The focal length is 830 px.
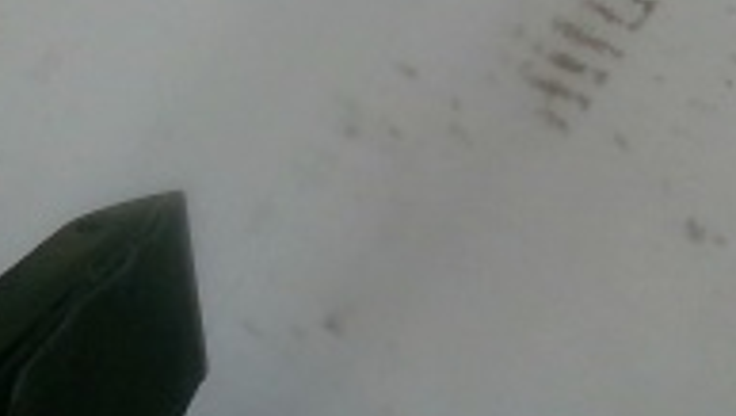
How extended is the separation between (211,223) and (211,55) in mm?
66

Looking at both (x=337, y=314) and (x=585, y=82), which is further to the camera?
(x=337, y=314)

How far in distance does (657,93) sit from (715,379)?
11.1cm

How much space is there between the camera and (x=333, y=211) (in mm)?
328

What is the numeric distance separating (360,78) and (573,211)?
0.097 m

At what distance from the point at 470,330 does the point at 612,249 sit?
0.205 ft

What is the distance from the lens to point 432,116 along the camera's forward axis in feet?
1.044

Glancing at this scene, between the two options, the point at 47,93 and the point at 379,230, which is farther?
the point at 47,93

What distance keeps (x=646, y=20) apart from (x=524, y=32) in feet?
0.151

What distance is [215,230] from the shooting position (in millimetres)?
338

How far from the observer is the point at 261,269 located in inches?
13.18

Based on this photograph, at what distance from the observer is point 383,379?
32.7cm

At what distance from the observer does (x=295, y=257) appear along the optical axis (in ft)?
1.089

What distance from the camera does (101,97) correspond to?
34.5 cm

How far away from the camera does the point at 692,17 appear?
0.974 ft

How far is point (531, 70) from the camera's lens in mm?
310

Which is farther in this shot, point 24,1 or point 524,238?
point 24,1

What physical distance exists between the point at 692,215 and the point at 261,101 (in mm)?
172

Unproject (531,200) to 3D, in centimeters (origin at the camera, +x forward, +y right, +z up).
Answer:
(31.2, 6.3, 0.3)

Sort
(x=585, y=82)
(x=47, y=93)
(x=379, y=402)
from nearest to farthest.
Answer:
(x=585, y=82) < (x=379, y=402) < (x=47, y=93)

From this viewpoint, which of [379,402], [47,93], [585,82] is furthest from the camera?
[47,93]

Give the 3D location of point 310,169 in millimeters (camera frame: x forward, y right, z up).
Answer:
(329, -21, 15)

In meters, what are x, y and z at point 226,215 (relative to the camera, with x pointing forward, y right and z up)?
(0.337, -0.054, -0.003)
